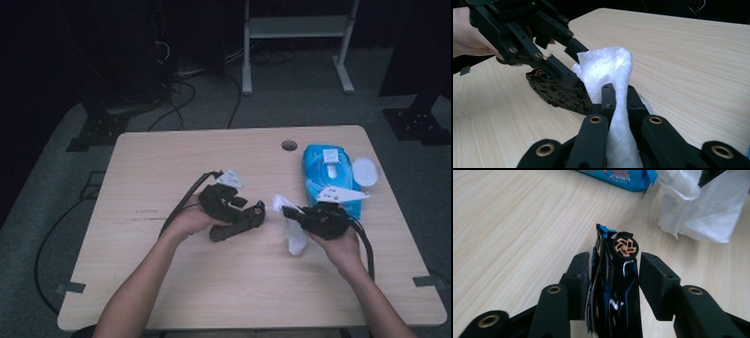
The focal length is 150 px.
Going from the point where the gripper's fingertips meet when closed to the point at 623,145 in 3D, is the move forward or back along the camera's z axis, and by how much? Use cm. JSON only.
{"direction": "back", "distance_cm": 4.5}

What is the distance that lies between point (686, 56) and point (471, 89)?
451mm

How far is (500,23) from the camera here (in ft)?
0.48

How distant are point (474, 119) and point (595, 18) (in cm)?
44.6

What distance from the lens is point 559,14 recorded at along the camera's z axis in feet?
0.62

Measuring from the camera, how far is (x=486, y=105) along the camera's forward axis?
281mm

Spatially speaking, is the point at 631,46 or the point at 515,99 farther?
the point at 631,46

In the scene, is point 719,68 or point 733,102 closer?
point 733,102

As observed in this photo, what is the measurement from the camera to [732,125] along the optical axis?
0.17 m

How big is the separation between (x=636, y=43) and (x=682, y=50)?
10.0 cm

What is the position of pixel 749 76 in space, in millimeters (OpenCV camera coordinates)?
(212, -11, 216)

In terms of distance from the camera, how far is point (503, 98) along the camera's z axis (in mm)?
287

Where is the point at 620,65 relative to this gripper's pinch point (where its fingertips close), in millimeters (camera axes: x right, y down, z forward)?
(6, -23, 3)

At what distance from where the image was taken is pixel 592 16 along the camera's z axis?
0.56 m

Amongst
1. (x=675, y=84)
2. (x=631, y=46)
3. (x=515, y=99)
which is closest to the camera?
(x=675, y=84)

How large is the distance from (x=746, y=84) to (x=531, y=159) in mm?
274

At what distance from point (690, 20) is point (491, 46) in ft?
1.41

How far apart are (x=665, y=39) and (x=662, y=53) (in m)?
0.06

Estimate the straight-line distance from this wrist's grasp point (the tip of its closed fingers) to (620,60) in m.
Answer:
0.03

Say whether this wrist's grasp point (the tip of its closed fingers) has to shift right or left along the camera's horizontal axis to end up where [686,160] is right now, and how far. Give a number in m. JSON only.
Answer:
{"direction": "right", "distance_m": 0.017}

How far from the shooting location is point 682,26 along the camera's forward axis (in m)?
0.37

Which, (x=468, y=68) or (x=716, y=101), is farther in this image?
(x=468, y=68)

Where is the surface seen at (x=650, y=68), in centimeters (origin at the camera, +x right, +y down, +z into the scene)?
(8.8, -2.9, 27.2)

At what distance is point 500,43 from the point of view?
0.14m

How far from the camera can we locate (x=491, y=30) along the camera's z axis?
138 millimetres

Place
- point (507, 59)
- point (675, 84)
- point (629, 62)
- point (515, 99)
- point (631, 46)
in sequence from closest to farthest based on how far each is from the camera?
point (629, 62) < point (507, 59) < point (675, 84) < point (515, 99) < point (631, 46)

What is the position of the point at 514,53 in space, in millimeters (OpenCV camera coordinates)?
(-79, -28, 138)
